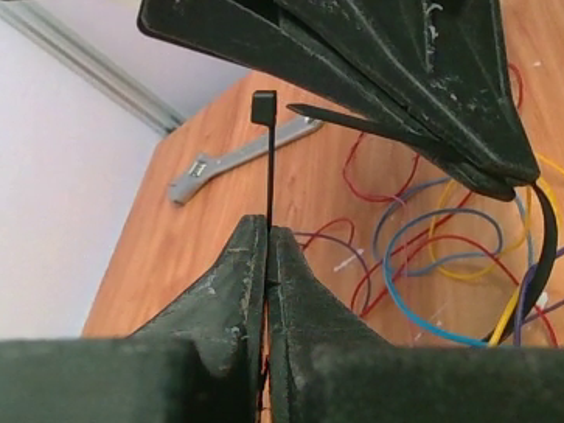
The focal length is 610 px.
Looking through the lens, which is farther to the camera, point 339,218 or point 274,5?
point 339,218

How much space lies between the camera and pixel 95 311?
705mm

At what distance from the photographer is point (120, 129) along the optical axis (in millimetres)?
886

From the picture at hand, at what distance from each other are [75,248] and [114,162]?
0.152 meters

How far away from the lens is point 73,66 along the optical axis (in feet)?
2.832

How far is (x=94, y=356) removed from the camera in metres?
0.035

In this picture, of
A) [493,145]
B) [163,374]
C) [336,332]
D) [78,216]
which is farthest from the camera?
[78,216]

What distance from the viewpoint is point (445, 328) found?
31.8 centimetres

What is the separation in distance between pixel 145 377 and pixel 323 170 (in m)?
0.466

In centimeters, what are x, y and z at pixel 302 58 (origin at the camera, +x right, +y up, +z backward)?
(0.6, 4.4, -17.1)

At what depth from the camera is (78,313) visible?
728 mm

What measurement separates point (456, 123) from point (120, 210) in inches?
28.81

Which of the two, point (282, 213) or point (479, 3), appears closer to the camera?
point (479, 3)

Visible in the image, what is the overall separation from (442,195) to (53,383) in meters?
0.357

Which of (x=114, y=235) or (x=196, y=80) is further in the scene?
(x=196, y=80)

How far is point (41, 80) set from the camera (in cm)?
82.1

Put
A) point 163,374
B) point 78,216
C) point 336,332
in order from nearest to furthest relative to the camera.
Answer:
point 163,374, point 336,332, point 78,216

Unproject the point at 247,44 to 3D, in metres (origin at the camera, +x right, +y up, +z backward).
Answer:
(-0.010, 0.050, -0.179)

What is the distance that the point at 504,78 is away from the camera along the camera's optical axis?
0.163 meters

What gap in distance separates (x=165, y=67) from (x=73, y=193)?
0.229 meters

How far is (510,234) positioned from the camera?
319mm

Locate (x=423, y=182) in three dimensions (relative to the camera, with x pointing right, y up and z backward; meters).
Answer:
(0.091, 0.019, -0.392)

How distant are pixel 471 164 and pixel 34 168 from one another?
0.713 meters
